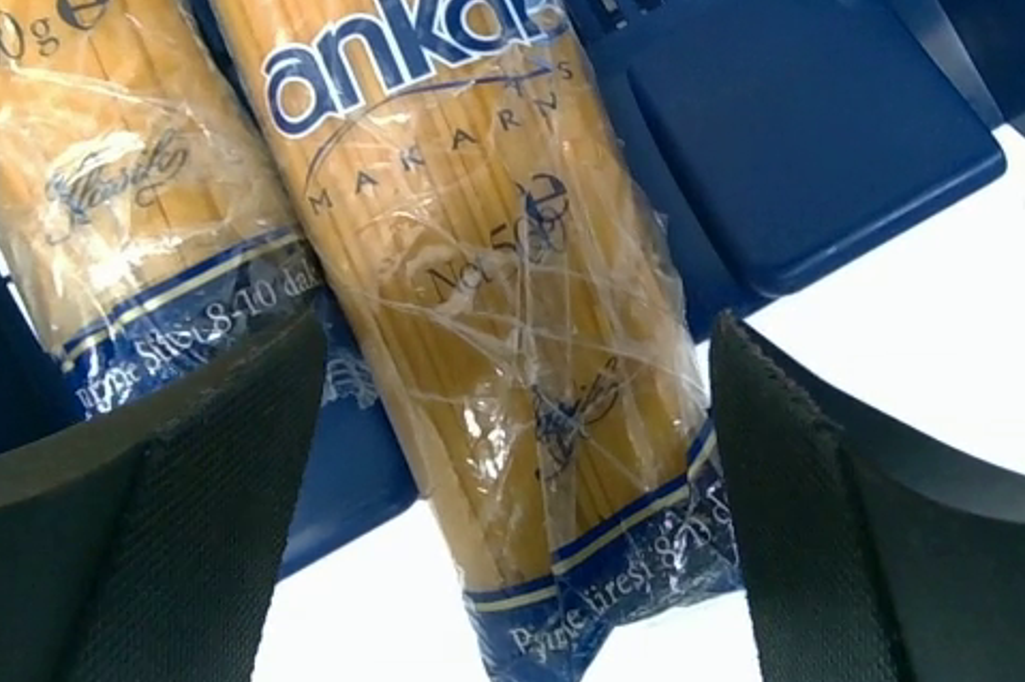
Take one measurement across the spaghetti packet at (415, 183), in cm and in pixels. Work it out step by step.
Actual size: about 6.3 cm
Edge pixels: (304, 223), (607, 116)
Size in the image = sqrt((607 - 304)^2 + (223 - 116)^2) = 321 px
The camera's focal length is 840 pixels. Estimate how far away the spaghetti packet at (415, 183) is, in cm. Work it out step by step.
Distance = focal length * actual size / size in the image = 840 * 6.3 / 321 = 16.5 cm
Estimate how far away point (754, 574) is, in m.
0.11
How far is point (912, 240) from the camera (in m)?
0.41
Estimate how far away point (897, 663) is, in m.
0.07
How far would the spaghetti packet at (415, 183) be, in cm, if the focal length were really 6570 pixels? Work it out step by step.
Distance = focal length * actual size / size in the image = 6570 * 6.3 / 321 = 128.9 cm
